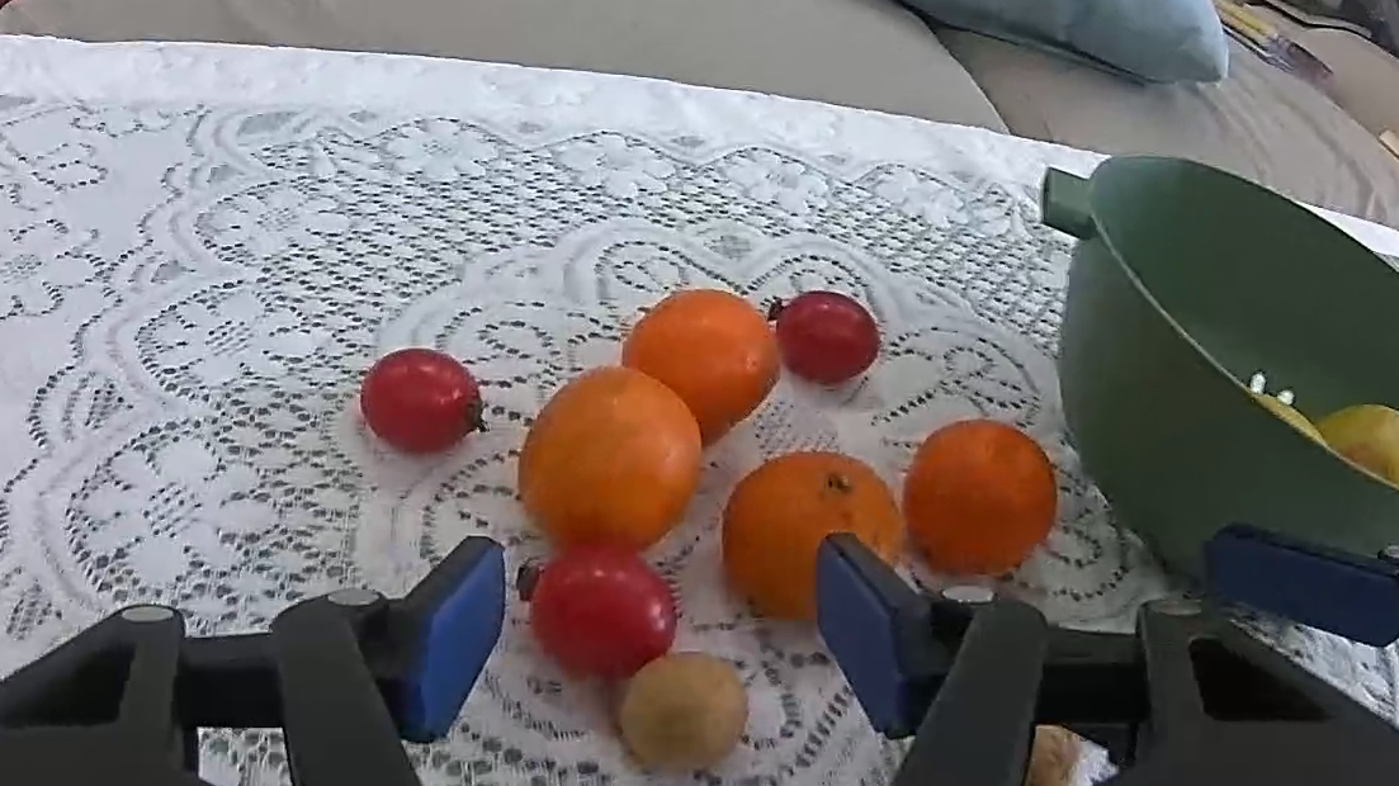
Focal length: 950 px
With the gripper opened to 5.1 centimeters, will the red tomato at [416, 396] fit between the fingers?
Yes
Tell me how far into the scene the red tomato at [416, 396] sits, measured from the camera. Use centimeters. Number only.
24.2
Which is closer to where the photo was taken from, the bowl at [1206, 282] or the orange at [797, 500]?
orange
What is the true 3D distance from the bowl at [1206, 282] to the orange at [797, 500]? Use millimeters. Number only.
248
